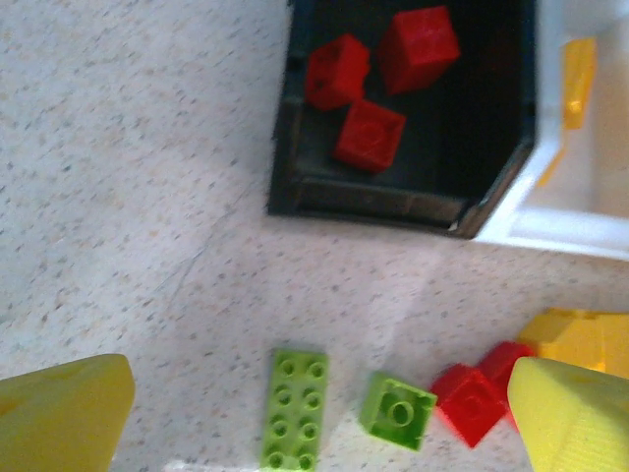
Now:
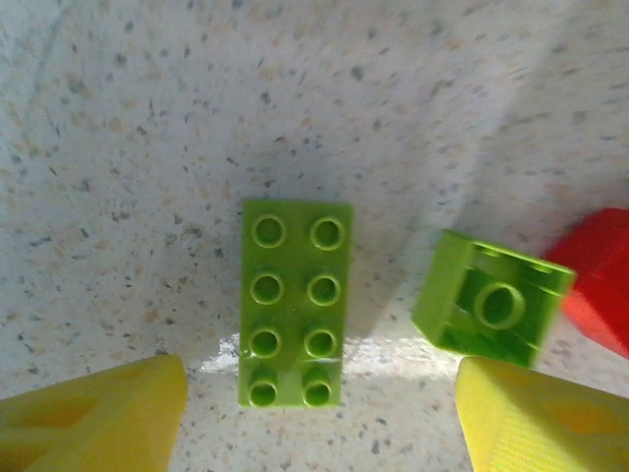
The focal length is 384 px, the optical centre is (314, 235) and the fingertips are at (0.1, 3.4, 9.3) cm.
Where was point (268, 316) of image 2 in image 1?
[283, 414]
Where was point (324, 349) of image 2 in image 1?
[310, 435]
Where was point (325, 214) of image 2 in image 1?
[316, 360]
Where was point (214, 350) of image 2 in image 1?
[247, 434]
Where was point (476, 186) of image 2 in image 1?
[393, 347]
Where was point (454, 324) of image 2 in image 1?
[380, 423]
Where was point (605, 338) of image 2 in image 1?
[456, 435]
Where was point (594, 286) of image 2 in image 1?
[448, 405]
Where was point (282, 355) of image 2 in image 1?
[288, 437]
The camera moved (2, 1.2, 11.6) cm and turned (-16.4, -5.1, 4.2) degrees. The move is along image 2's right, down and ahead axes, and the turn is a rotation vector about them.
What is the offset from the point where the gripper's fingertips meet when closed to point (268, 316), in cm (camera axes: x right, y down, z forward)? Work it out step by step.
Match in image 1: (283, 414)
Lens distortion: small
Corrected for the turn = (283, 414) rotated by (16.4, 5.1, -4.2) degrees = (327, 293)
Shift in x = 327 - 268 = 59 px
Pixels from centre = 327 - 314 = 13 px
Depth = (focal length * move right - pixels from centre * move ahead) / shift = (384 * 2 - 13 * 11.6) / 59 = (768 - 150.8) / 59 = 617.2 / 59 = 10.5 cm
Right of the camera = (x - centre x) * depth / focal length = (268 - 314) * 10.5 / 384 = -1.3 cm
Down from the camera = (y - centre y) * depth / focal length = (316 - 235) * 10.5 / 384 = 2.2 cm
Offset = (right, down, depth) - fingertips = (-1.3, 2.2, 10.5) - (0.1, 3.4, 9.3) = (-1.4, -1.2, 1.2) cm
If I closed now, would that point be between the fingertips? no
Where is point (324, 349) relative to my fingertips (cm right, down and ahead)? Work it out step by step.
Match in image 1: (310, 435)
Lens distortion: small
Corrected for the turn = (310, 435) rotated by (16.4, 5.1, -4.2) degrees = (353, 310)
Shift in y = 310 - 349 = -39 px
Pixels from centre = 310 - 235 = 75 px
Depth = (focal length * move down - pixels from centre * move ahead) / shift = (384 * 1.2 - 75 * 11.6) / (-39) = (460.8 - 870) / (-39) = -409.2 / (-39) = 10.5 cm
Right of the camera = (x - centre x) * depth / focal length = (324 - 314) * 10.5 / 384 = 0.3 cm
Down from the camera = (y - centre y) * depth / focal length = (349 - 235) * 10.5 / 384 = 3.1 cm
Offset = (right, down, depth) - fingertips = (0.3, 3.1, 10.5) - (0.1, 3.4, 9.3) = (0.2, -0.3, 1.2) cm
If I closed now, would that point be between the fingertips? maybe
